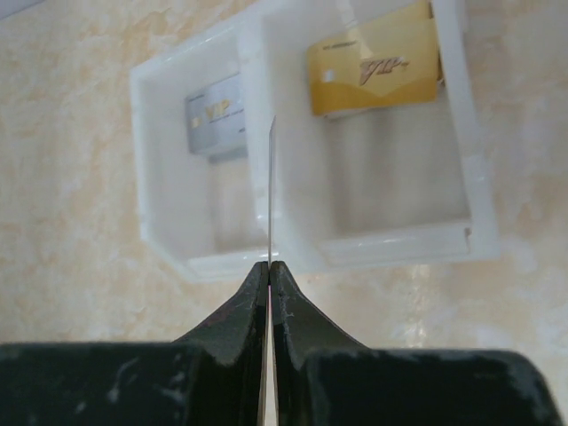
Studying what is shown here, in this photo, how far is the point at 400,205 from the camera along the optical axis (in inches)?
10.80

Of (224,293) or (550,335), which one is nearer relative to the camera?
(550,335)

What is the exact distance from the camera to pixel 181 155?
34.2cm

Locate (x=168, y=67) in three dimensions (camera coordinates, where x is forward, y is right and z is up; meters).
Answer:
(0.297, -0.090, 0.113)

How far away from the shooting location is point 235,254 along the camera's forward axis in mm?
294

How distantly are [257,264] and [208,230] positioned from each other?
0.231 meters

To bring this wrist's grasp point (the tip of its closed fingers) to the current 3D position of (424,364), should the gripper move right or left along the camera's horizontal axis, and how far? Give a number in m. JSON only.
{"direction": "right", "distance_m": 0.017}

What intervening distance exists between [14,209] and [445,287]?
59.6 centimetres

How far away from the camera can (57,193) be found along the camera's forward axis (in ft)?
1.654

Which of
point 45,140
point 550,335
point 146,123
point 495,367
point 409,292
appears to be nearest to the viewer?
point 495,367

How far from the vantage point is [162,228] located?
1.023 ft

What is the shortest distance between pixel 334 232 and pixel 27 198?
0.480m

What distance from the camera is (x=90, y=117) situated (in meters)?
0.472

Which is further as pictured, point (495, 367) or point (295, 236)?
point (295, 236)

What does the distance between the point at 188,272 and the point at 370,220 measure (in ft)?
0.510

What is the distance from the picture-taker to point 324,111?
0.283m

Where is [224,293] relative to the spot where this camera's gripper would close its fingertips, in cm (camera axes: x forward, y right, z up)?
(20.5, -4.9, -5.3)

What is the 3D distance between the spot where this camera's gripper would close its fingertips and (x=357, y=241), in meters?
0.105

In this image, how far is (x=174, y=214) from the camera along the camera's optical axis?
1.065ft

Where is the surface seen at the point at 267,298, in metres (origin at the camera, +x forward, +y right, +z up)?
(0.105, -0.005, -0.024)

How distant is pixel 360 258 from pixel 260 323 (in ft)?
0.543

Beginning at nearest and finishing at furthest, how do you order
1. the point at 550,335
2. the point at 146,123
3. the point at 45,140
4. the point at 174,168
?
the point at 550,335 < the point at 146,123 < the point at 174,168 < the point at 45,140

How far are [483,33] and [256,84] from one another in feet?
0.502

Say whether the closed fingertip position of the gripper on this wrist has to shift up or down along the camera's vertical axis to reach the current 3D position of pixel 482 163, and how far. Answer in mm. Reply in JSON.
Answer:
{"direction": "up", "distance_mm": 46}

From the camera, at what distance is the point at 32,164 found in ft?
1.771

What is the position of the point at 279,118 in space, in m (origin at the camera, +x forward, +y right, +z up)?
(0.251, -0.003, 0.062)

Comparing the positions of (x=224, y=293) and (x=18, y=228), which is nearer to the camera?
(x=224, y=293)
